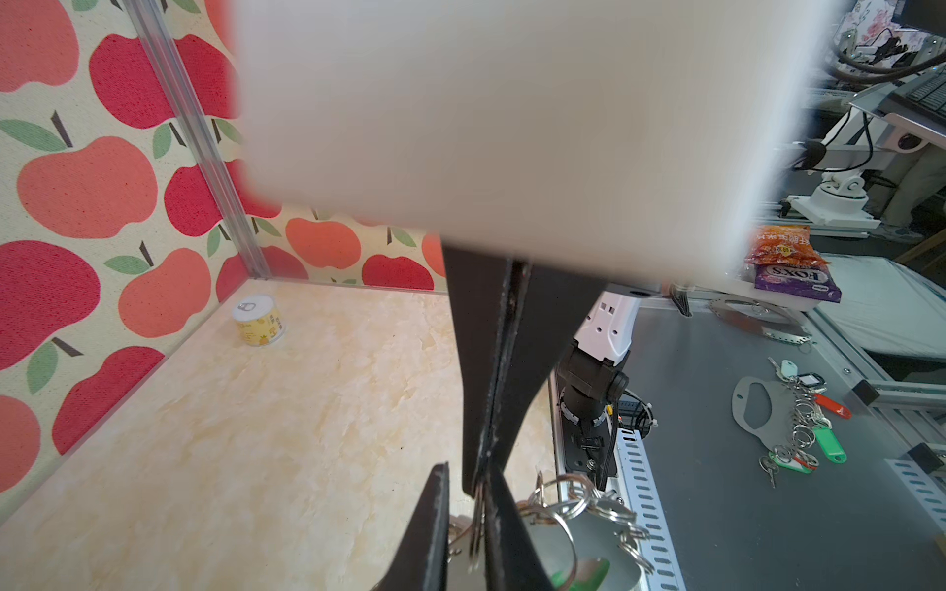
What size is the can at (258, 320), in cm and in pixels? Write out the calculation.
Real size: about 9.4 cm
Edge pixels: (248, 297), (269, 343)
Size in the image = sqrt((269 - 248)^2 + (343 - 297)^2) = 51 px
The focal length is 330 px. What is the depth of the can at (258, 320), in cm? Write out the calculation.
Depth = focal length * real size / size in the image = 330 * 9.4 / 51 = 60.8 cm
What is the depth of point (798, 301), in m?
0.696
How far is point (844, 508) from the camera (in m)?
0.427
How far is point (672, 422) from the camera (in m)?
0.517
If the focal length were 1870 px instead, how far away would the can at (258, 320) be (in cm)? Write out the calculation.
Depth = focal length * real size / size in the image = 1870 * 9.4 / 51 = 344.7 cm
